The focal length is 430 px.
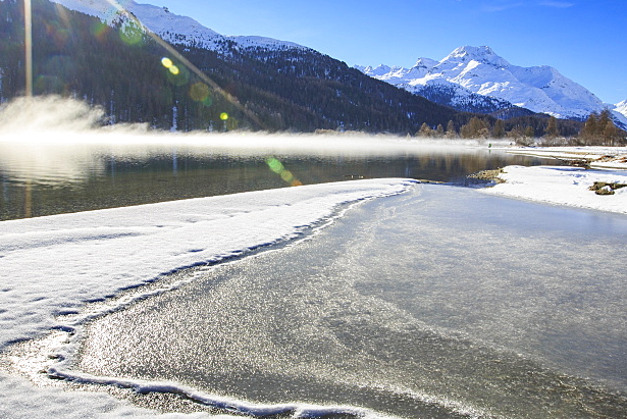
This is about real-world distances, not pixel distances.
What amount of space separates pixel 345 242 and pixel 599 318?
6.77m

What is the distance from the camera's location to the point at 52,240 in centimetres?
1148

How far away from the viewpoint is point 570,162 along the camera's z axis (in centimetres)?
5549

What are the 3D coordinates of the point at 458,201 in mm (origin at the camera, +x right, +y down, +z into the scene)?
(7675, -438, 22875)

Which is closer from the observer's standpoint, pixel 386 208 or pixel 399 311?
pixel 399 311

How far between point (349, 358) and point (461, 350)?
5.48ft

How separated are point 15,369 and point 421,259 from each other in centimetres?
868

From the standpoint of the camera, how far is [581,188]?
2544cm

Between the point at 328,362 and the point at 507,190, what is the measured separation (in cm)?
2597

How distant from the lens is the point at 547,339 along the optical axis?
6.65 meters

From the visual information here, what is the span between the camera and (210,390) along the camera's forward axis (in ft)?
16.6

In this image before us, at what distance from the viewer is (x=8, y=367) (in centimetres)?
537

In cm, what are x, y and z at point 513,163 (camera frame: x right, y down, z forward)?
(2749, -633, 5929)

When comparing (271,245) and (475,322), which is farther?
(271,245)

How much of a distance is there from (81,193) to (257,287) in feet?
66.3

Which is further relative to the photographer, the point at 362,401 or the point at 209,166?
the point at 209,166

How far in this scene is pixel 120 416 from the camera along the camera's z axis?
4413 mm

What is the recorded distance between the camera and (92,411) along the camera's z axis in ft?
14.8

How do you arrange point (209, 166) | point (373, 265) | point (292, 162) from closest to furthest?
point (373, 265), point (209, 166), point (292, 162)

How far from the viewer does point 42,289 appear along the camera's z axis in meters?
8.04

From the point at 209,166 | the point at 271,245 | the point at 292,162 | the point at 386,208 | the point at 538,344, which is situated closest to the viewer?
the point at 538,344

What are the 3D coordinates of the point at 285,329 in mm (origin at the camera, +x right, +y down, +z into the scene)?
(-436, 1893, 6820)

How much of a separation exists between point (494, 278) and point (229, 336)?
6.11 meters
